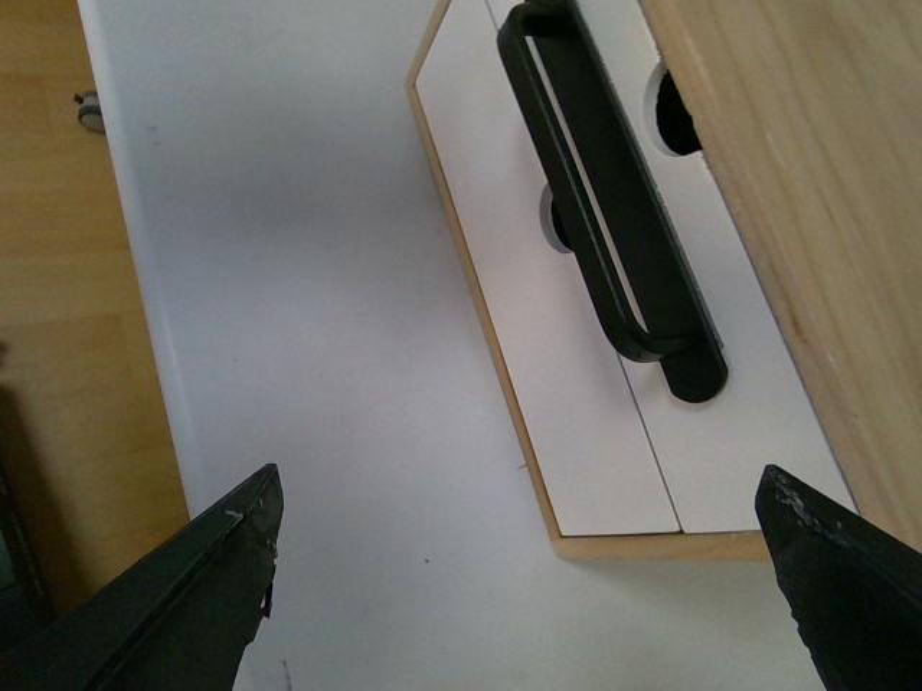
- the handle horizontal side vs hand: right
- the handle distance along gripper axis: 164 millimeters
